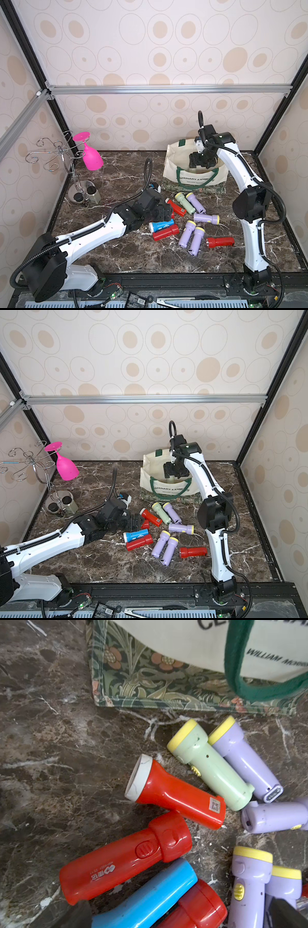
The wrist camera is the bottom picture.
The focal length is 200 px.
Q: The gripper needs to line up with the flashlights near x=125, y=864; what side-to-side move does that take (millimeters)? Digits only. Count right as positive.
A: -49
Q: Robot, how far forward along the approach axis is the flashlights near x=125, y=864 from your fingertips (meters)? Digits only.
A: 0.073
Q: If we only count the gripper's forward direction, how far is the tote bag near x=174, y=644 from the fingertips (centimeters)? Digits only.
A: 14.4
